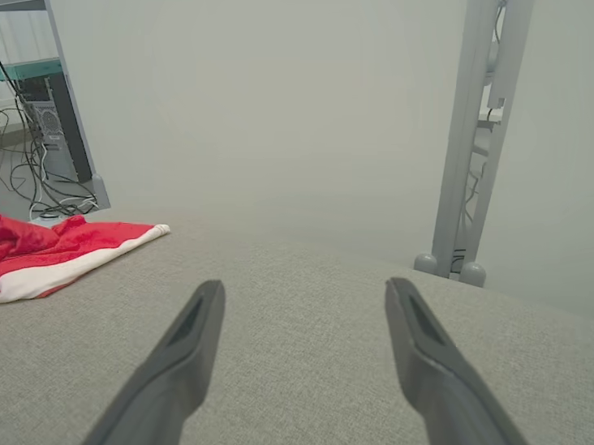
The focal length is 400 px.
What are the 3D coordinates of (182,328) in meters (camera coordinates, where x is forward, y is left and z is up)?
(0.087, 0.025, -0.024)

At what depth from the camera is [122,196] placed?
1165 mm

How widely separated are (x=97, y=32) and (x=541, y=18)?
2.960ft

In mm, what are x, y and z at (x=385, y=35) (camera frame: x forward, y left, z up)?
(609, -127, 273)

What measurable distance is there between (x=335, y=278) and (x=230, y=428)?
0.199 metres

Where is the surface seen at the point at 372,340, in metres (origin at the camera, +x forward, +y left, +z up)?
(0.307, -0.058, -0.092)

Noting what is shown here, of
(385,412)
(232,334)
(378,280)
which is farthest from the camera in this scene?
(378,280)

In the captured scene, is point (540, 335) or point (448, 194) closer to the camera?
point (540, 335)

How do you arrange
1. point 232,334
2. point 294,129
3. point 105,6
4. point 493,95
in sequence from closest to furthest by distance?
point 232,334
point 493,95
point 294,129
point 105,6

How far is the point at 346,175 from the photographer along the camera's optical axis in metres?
0.733

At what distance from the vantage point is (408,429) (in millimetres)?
232

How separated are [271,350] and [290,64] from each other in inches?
21.87

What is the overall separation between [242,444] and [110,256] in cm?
28.7

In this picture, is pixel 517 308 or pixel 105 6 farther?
pixel 105 6

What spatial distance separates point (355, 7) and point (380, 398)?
565mm

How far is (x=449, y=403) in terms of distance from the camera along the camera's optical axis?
0.068 meters

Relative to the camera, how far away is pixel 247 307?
35.1 cm

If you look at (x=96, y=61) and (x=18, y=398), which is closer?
(x=18, y=398)

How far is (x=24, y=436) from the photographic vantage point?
23.7cm

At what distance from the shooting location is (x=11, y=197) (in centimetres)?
176.9

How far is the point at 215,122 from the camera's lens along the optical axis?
0.861m

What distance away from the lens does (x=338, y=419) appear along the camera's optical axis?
0.785 feet

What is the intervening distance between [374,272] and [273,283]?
4.32 inches
